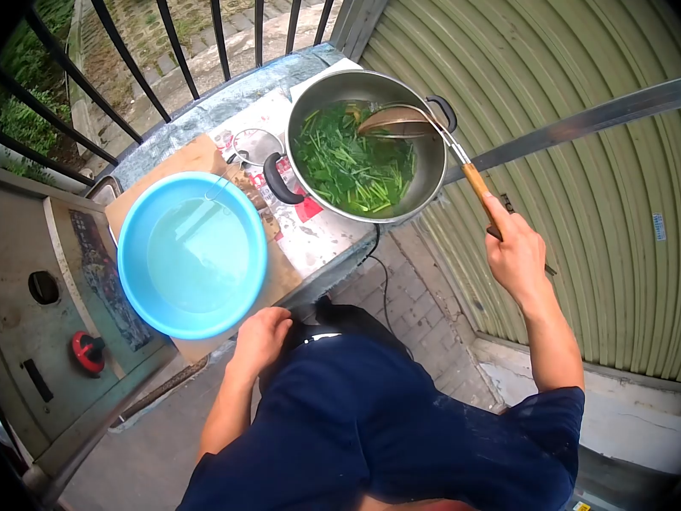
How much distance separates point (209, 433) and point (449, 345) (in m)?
1.725

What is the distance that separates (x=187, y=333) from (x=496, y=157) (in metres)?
0.752

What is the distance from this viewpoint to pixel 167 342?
504 millimetres

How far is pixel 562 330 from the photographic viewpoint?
27.6 cm

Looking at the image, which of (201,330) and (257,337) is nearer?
(257,337)

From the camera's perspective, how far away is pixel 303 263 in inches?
25.39

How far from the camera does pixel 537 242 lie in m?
0.284

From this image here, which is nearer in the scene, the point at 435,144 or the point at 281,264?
the point at 435,144

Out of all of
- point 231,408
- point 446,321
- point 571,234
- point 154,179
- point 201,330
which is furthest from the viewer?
point 446,321

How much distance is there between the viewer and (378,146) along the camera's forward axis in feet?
1.859

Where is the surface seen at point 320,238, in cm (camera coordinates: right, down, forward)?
(-5.0, -4.2, 65.7)

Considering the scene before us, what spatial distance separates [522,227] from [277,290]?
523mm

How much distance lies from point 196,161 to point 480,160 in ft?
2.270

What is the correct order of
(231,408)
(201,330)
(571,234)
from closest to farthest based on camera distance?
(231,408), (201,330), (571,234)

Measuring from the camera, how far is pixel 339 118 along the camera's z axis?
21.75 inches

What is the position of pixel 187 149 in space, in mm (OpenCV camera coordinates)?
(-404, -274, 557)

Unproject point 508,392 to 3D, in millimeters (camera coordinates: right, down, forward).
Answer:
(1376, 1151, 1613)

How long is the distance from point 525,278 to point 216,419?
53.3 cm

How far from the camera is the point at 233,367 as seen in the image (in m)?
0.403

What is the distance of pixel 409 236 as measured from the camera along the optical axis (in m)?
1.609

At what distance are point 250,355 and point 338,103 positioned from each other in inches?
22.50

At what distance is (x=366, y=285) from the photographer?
1.546 m
